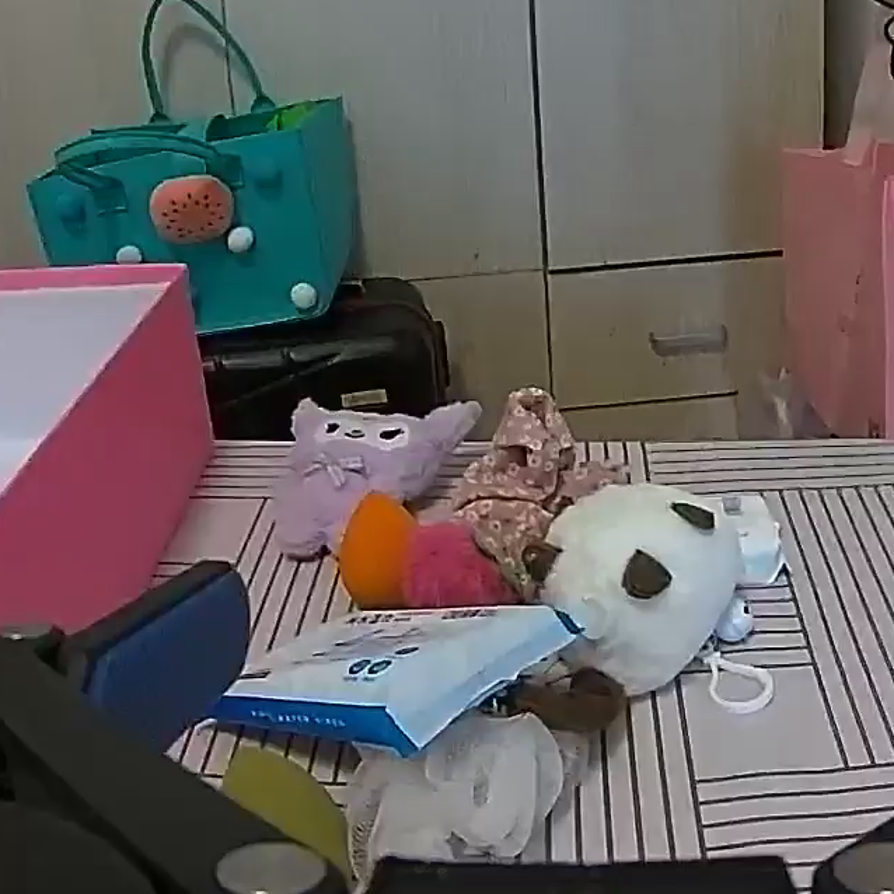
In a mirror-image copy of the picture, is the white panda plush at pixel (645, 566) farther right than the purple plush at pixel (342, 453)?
no
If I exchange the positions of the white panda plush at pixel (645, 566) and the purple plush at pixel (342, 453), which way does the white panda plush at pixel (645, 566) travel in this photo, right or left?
left
